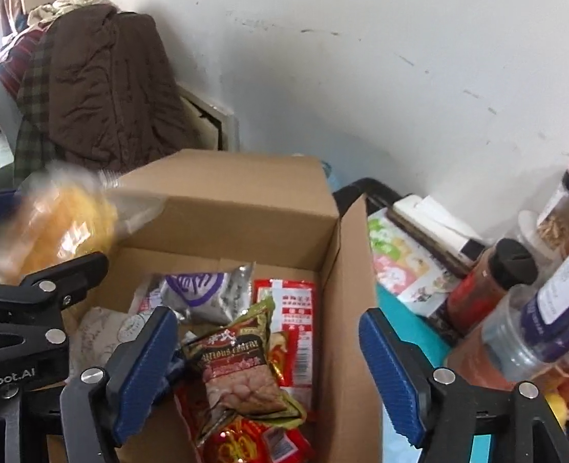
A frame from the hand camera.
### The red packet at pixel 254,446 is how far from the camera? Give it in millimeters.
196 mm

### Which has more distance from the camera: the spot at pixel 469,104 or the green peanut packet at pixel 244,368?
the spot at pixel 469,104

### Say the depth of the spot at pixel 528,129. Give it in millimeters.
279 mm

### Tell me the distance between the red packet at pixel 254,446 and the spot at pixel 200,287. Give it in millimeters.
138 mm

### dist the green peanut packet at pixel 244,368 to the spot at pixel 528,129? Give it in millimeters.
390 mm

### So how far is the spot at pixel 405,91 from the spot at pixel 469,104? Give it in millimeters.
101 mm

### Is the distance from the camera to the spot at pixel 405,91 smaller than the distance from the camera to the spot at pixel 200,287? (yes/no)
no

